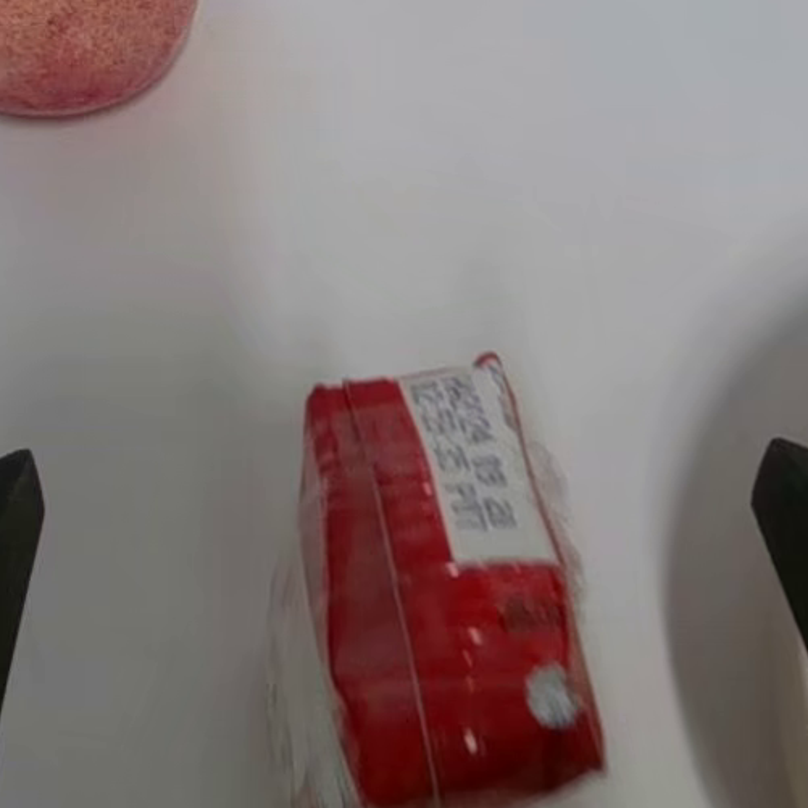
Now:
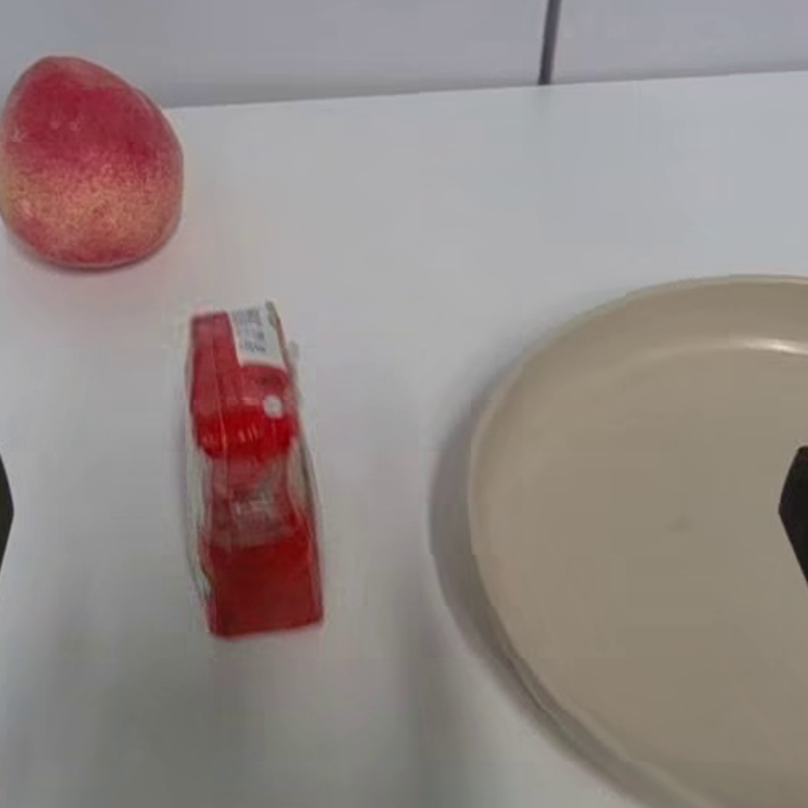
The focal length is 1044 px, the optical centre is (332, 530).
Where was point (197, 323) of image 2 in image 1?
[330, 399]
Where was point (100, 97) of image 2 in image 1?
out of view
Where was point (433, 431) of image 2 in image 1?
[652, 456]
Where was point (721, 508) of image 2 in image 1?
out of view
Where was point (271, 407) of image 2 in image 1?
[546, 678]
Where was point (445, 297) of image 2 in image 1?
[646, 188]
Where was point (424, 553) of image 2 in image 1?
[664, 713]
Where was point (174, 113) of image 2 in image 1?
out of view
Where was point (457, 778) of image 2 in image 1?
out of view
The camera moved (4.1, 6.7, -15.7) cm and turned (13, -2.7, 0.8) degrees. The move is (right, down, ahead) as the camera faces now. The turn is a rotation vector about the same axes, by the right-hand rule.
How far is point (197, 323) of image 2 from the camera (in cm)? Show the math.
Match in image 1: (330, 399)
Lens distortion: small
Without the rotation = (330, 399) rotated by (-13, 2.7, -0.8) degrees = (379, 637)
Disparity in y = 637 - 323 = 314 px
Pixels from centre = 637 - 530 = 107 px
Depth = (focal length * move down - pixels from centre * move ahead) / disparity = (1044 * 6.7 - 107 * (-15.7)) / 314 = (6994.8 - (-1679.9)) / 314 = 8674.7 / 314 = 27.6 cm
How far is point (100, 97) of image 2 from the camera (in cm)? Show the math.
Match in image 1: out of view, so can't triangulate
Depth ≈ 39.0 cm
